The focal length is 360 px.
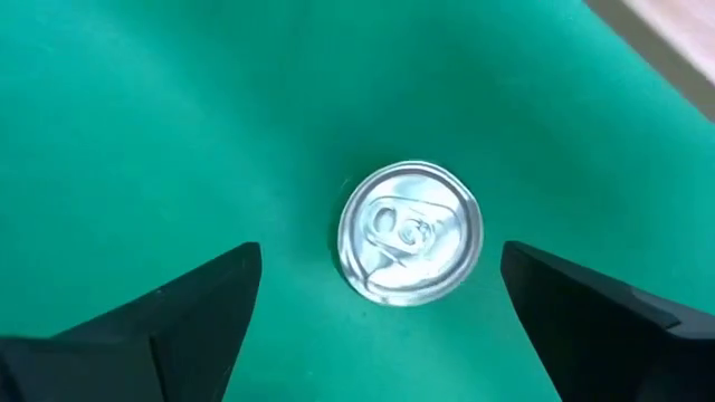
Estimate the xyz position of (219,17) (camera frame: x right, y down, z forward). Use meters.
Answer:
(-0.100, -0.133, 0.266)

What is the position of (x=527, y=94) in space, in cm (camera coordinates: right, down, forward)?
(12.4, -7.4, 25.8)

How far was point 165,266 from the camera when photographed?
0.264 metres

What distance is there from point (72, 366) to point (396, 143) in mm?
234

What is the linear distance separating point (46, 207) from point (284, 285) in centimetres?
18.8

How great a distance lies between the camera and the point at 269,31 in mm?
265

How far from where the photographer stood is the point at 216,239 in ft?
0.863

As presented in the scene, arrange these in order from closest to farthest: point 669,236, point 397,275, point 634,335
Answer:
1. point 634,335
2. point 397,275
3. point 669,236

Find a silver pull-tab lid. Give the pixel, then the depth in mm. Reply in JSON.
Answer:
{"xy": [410, 233], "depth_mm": 136}

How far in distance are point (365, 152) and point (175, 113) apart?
5.62 inches

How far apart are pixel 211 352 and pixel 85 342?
0.027 meters

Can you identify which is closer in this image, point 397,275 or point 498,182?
point 397,275

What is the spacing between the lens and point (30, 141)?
270 mm

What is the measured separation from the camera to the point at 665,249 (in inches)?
9.98

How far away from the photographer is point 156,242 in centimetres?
26.4

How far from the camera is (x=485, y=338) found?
0.842 feet

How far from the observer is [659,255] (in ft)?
0.832

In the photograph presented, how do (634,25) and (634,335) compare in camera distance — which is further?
(634,25)
